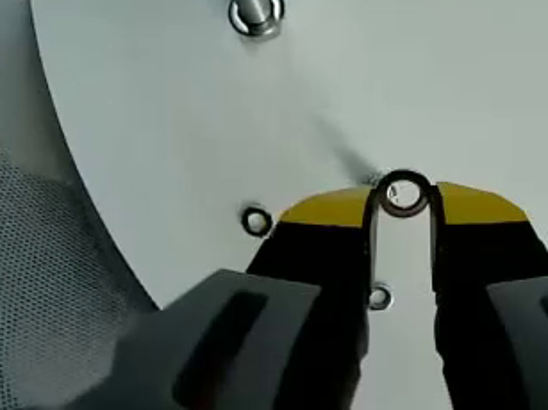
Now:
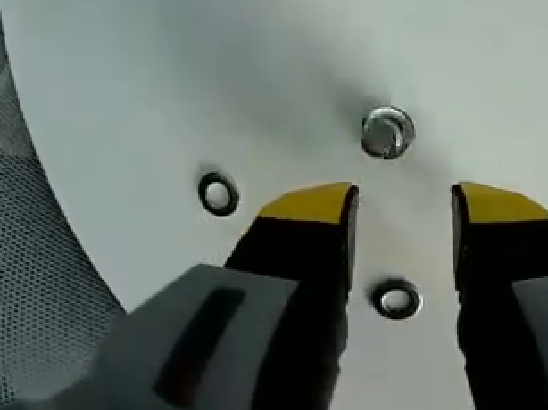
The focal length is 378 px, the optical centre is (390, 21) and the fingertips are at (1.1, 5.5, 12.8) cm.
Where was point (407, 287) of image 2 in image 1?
[384, 287]
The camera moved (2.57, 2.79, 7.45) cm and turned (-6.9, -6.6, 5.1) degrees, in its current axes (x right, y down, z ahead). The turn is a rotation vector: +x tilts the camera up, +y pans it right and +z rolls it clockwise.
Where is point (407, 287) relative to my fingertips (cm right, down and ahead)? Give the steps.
In image 1: (384, 287)
Lens distortion: too large to triangulate
Depth by eye ~ 12.2 cm
Right of the camera ~ 0.7 cm
Down from the camera ~ 10.5 cm
From the fingertips = (right, down, depth) - fingertips = (0.7, 10.5, 12.2) - (1.1, 5.5, 12.8) = (-0.4, 5.0, -0.6) cm
Would the fingertips close on that exact spot? no
